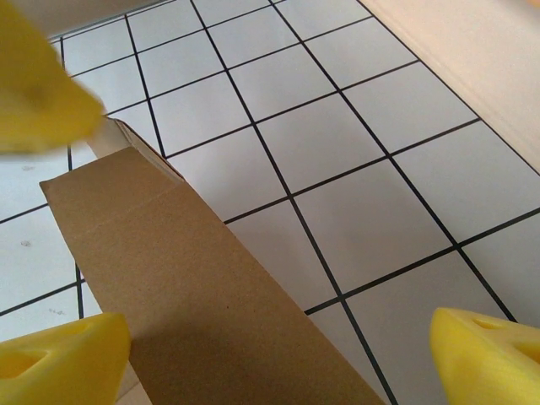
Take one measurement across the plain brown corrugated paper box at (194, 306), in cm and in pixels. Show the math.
Physical size ≈ 4.8 cm
Edges: (132, 363), (251, 256)
Size in pixels = √((251 − 132)² + (363 − 256)²) = 160 px
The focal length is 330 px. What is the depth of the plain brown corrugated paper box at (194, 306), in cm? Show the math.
Depth = focal length × physical size ÷ size in pixels = 330 × 4.8 ÷ 160 = 9.9 cm
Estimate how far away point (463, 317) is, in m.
0.081
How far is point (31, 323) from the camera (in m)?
0.274
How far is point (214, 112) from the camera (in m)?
0.369
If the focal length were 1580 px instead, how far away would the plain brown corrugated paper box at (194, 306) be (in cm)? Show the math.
Depth = focal length × physical size ÷ size in pixels = 1580 × 4.8 ÷ 160 = 47.4 cm
